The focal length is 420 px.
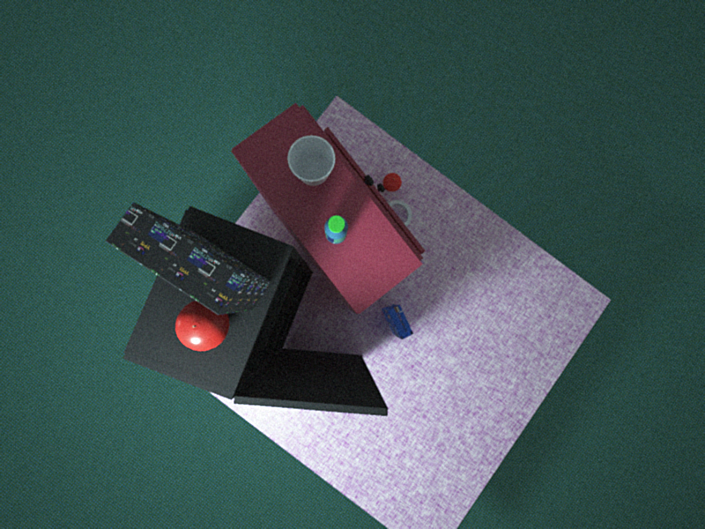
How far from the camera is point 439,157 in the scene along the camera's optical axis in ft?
7.810

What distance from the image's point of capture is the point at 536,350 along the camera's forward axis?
1.410m

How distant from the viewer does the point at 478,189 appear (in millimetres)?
2375

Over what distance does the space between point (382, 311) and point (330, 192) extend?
1.972 ft

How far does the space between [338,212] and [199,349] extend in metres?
0.399

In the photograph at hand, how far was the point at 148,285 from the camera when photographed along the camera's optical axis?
7.375 feet

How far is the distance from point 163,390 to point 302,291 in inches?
51.59

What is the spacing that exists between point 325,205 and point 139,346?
440 millimetres

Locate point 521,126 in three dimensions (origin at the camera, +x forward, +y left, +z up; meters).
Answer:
(2.418, -0.977, 0.798)

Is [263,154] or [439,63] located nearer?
[263,154]

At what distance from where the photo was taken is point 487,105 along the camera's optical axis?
2.420m

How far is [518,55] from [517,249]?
1611 millimetres

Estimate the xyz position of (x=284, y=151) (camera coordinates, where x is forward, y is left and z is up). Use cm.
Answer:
(89.3, 14.6, 24.2)

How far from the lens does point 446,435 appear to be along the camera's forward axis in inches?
54.07

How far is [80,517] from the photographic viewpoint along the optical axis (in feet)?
7.007

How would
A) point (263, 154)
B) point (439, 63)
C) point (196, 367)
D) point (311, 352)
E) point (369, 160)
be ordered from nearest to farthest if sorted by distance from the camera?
point (196, 367) → point (263, 154) → point (311, 352) → point (369, 160) → point (439, 63)

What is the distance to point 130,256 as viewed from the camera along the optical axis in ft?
1.618

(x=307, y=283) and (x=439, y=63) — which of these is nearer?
(x=307, y=283)

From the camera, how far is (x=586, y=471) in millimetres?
2270

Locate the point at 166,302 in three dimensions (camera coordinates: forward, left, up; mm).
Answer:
(702, 312, -64)

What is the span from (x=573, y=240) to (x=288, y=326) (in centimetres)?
181.2

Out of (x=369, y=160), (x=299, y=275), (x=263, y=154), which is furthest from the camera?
(x=369, y=160)

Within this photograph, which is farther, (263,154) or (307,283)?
(307,283)
